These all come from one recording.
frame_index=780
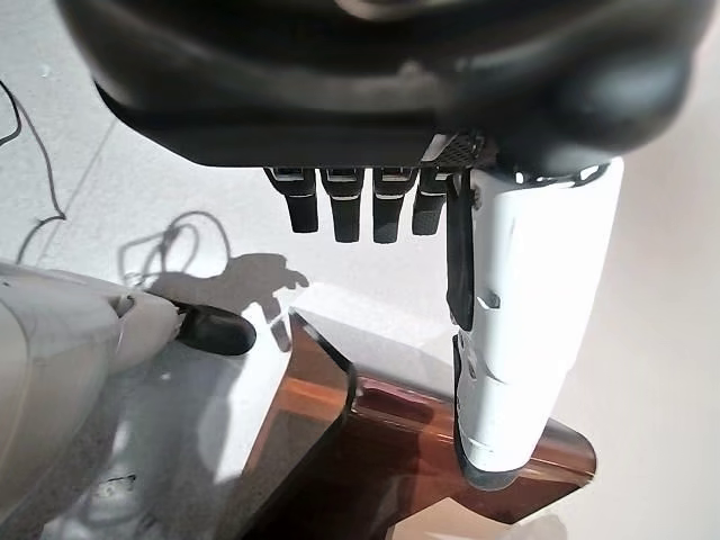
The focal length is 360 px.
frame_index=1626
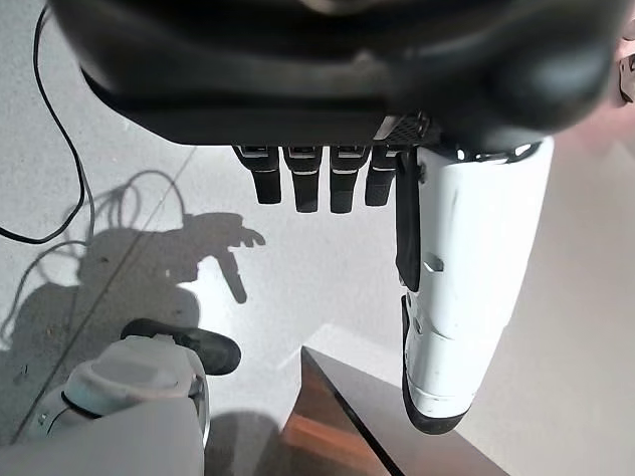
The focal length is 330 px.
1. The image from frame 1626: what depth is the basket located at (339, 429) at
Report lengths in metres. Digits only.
0.605
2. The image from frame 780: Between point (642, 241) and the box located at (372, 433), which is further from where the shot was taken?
point (642, 241)
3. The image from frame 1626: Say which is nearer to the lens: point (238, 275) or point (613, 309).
point (238, 275)
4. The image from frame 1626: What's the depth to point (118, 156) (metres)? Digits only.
0.549
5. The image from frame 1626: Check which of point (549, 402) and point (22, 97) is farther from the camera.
point (549, 402)
